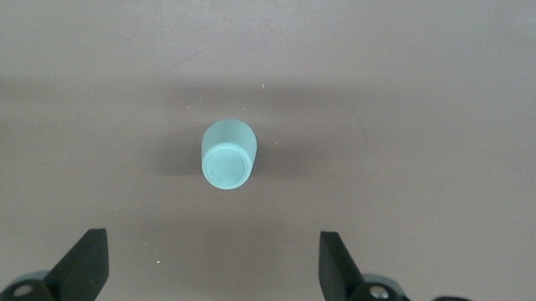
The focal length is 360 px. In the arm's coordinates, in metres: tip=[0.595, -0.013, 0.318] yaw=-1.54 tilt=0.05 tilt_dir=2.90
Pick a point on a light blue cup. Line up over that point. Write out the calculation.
Light blue cup: at (229, 142)
Where the gripper would land: (233, 115)
Error right in the image ≈ -0.004 m
Error up in the image ≈ -0.018 m
Image right, in the arm's axes = (cos(yaw), sin(yaw)) = (cos(-1.54), sin(-1.54)) = (0.031, -1.000)
Image up, in the arm's axes = (-sin(yaw), cos(yaw)) = (1.000, 0.031)
Move = error right × image right + error up × image up = -0.004 × (0.031, -1.000) + (-0.018) × (1.000, 0.031) = (-0.018, 0.003) m
Target = tip + move = (0.595, -0.013) + (-0.018, 0.003) = (0.577, -0.010) m
Length of the move = √((-0.018)² + 0.003²) = 0.018 m
Lined up before moving (within 0.02 m)? 0.018 < 0.02, so yes
